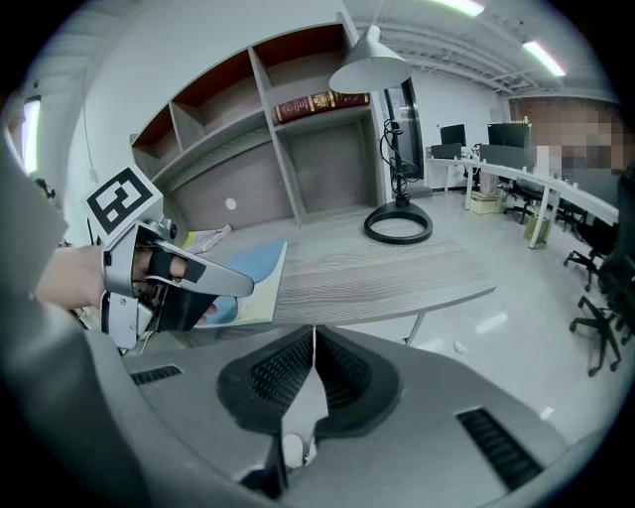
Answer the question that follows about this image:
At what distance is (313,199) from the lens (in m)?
0.543

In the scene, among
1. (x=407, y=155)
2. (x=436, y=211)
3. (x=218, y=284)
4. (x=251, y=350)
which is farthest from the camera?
(x=407, y=155)

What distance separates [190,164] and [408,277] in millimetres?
783

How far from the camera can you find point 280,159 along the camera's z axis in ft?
1.145

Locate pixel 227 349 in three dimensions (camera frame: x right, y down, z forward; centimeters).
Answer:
(-4.4, 4.9, 6.0)

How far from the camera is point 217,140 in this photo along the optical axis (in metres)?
0.357

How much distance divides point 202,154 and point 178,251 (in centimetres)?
56.0

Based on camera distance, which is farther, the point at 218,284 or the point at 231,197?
the point at 231,197

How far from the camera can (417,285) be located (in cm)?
16.6

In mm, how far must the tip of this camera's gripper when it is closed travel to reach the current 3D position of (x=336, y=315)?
66

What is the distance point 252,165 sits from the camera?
47.5cm

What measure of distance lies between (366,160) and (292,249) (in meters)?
0.393

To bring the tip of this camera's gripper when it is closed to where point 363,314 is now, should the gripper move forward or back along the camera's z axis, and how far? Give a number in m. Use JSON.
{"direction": "forward", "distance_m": 0.048}

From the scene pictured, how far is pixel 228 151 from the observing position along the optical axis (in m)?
0.431

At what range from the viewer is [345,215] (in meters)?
0.431

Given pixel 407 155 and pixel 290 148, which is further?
pixel 407 155

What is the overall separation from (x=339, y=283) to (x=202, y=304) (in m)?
0.174

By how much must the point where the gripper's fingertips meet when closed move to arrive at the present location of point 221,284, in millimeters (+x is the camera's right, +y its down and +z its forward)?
(-87, -21, 25)

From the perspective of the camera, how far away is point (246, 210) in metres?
0.576

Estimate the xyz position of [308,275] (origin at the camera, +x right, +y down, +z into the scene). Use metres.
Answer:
(-0.014, 0.038, 0.236)

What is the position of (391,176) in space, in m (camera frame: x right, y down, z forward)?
(0.202, -0.205, 0.357)

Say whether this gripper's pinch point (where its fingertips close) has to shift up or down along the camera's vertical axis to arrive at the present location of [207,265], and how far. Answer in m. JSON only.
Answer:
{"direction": "up", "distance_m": 0.040}

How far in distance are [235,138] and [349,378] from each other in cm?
64.2

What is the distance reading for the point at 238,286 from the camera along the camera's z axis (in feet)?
0.483

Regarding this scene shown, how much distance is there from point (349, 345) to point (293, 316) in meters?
0.116

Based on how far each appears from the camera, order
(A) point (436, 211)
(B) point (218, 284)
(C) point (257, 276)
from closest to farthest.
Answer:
1. (B) point (218, 284)
2. (C) point (257, 276)
3. (A) point (436, 211)

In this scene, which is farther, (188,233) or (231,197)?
(188,233)
